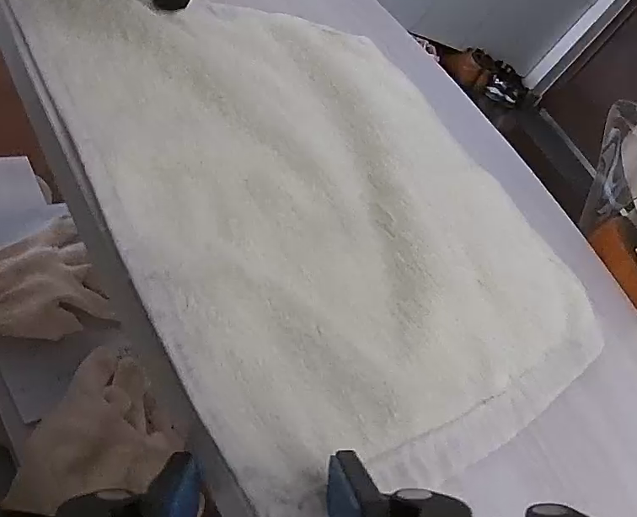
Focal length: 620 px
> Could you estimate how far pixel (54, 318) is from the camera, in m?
0.468 metres
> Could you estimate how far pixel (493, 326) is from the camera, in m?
0.284 metres
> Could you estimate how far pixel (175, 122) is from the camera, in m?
0.244 metres
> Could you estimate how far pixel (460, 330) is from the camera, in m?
0.264 metres
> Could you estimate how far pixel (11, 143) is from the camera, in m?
1.094 metres
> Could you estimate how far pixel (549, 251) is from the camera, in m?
0.388 metres
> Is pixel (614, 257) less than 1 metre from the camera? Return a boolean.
True
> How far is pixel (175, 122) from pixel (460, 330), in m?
0.147 metres
